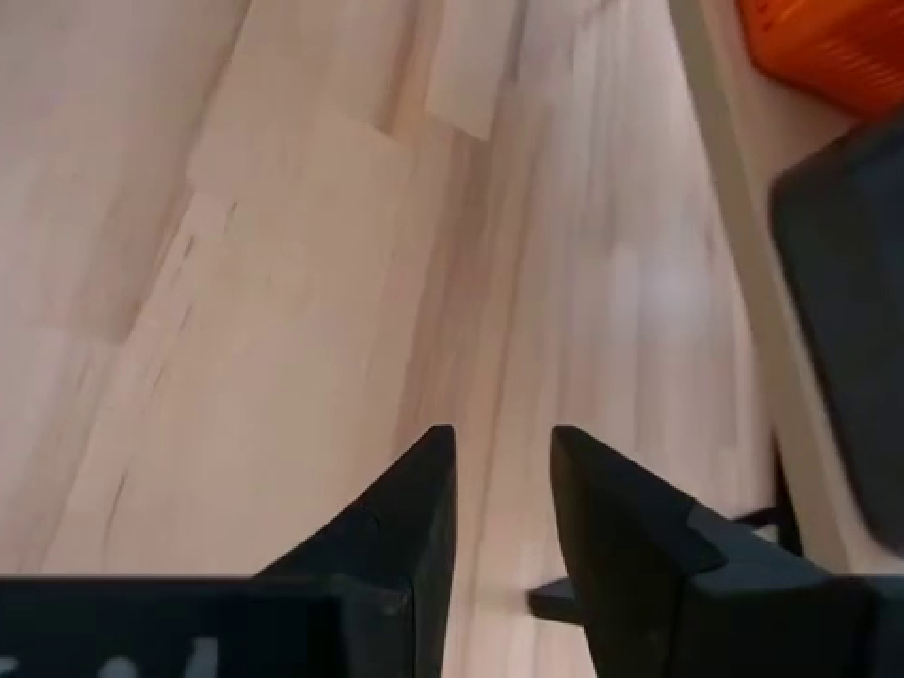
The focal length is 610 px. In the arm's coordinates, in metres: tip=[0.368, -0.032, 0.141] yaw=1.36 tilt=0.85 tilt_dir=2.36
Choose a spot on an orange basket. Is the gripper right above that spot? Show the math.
Orange basket: at (869, 53)
Spot straight below the gripper: (275, 502)
Error right in the picture ≈ 0.124 m
Error up in the picture ≈ 0.132 m
Picture right, in the arm's axes = (cos(yaw), sin(yaw)) = (cos(1.36), sin(1.36)) = (0.209, 0.978)
Picture up, in the arm's axes = (-sin(yaw), cos(yaw)) = (-0.978, 0.209)
Move = error right · picture right + error up · picture up = 0.124 · (0.209, 0.978) + 0.132 · (-0.978, 0.209) = (-0.103, 0.149) m
New position = tip + move = (0.368, -0.032) + (-0.103, 0.149) = (0.265, 0.117) m
Distance to move = √((-0.103)² + 0.149²) = 0.181 m
Lined up (within 0.02 m)? 0.181 ≥ 0.02, so no
